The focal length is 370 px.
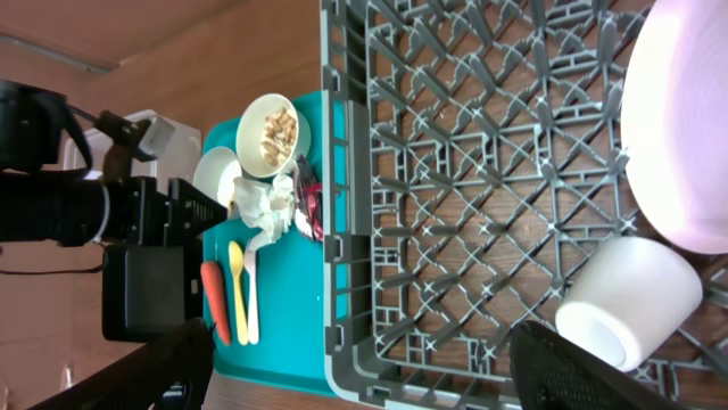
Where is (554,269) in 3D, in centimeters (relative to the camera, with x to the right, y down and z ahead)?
(19.1, 6.5, 36.2)

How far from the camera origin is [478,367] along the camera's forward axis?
386 millimetres

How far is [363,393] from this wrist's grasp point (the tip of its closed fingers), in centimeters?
31.1

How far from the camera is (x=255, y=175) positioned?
21.04 inches

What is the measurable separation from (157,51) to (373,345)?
0.752 m

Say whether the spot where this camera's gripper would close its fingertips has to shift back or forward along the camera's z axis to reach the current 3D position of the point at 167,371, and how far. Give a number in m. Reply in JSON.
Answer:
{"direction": "back", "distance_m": 0.021}

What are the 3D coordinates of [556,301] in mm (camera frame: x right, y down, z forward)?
(191, 96, 357)

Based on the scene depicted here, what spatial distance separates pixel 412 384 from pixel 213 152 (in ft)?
1.460

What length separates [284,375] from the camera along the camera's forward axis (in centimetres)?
53.0

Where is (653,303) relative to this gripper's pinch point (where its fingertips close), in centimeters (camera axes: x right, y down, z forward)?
(19.8, 3.3, 15.2)

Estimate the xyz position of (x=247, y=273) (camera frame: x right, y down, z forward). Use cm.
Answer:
(-18.0, 11.3, 58.5)

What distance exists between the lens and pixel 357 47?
46.9 cm

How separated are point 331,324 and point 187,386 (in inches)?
12.33

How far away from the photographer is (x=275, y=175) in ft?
1.836

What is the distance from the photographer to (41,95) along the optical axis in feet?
0.907

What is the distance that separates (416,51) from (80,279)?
3.053ft

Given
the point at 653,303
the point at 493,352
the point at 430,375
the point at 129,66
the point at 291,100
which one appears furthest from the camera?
the point at 129,66

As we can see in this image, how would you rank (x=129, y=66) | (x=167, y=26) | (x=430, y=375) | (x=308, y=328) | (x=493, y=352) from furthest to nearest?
1. (x=129, y=66)
2. (x=167, y=26)
3. (x=308, y=328)
4. (x=430, y=375)
5. (x=493, y=352)

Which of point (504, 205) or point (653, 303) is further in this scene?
point (504, 205)

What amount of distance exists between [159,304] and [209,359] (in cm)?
71.6

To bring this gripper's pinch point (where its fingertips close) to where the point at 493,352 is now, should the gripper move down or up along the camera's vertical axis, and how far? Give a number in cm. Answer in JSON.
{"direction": "down", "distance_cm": 9.5}

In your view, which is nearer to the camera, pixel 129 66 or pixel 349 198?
pixel 349 198

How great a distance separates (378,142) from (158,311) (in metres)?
0.550

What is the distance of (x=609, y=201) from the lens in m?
0.341

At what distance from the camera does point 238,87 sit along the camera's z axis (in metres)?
0.639

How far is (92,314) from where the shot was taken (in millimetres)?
834

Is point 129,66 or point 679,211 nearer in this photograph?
point 679,211
